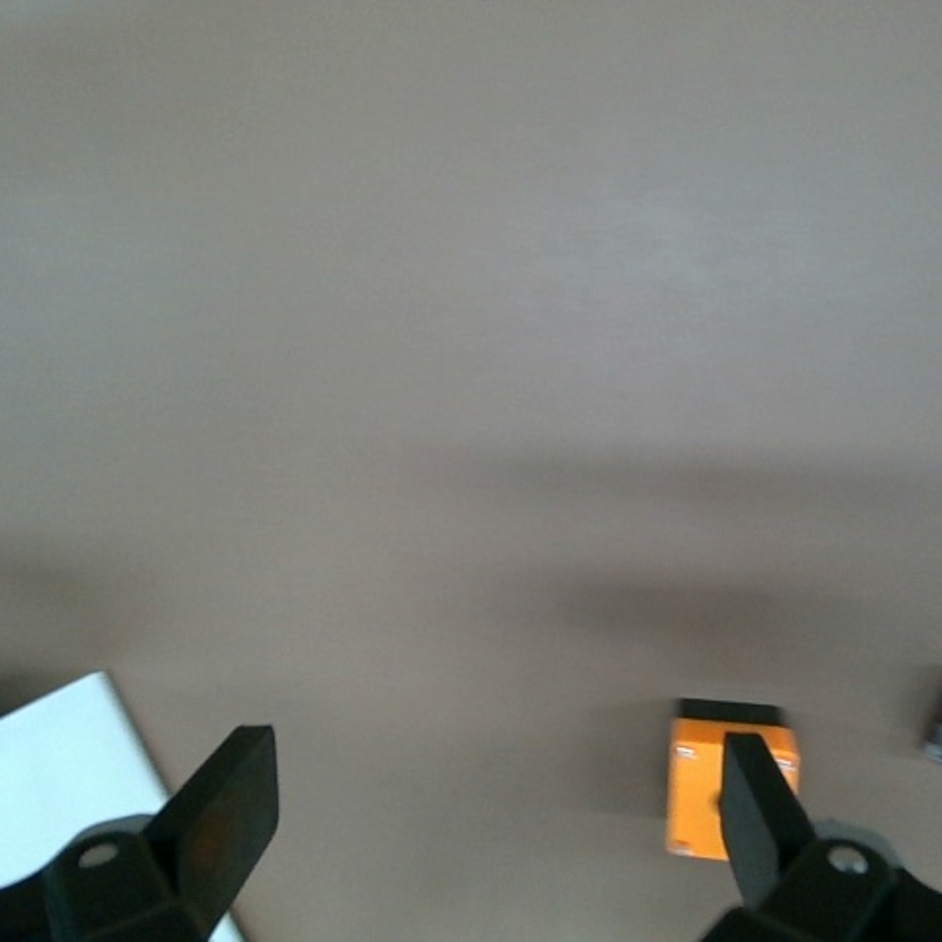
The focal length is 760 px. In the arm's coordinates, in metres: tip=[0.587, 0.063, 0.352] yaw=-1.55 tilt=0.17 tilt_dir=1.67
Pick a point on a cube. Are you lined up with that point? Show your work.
Cube: pixel (693, 785)
Spot straight below the gripper: (626, 496)
Gap right in the image ~ 0.046 m
Gap up in the image ~ -0.170 m
Image right, in the arm's axes = (cos(yaw), sin(yaw)) = (cos(-1.55), sin(-1.55)) = (0.021, -1.000)
Image up, in the arm's axes = (-sin(yaw), cos(yaw)) = (1.000, 0.021)
Move = gap right * image right + gap up * image up = 0.046 * (0.021, -1.000) + (-0.170) * (1.000, 0.021) = (-0.169, -0.050) m
Target = tip + move = (0.587, 0.063) + (-0.169, -0.050) = (0.418, 0.013) m
Distance to move = sqrt((-0.169)**2 + (-0.050)**2) = 0.176 m
Lined up (within 0.02 m)? 0.176 >= 0.02, so no
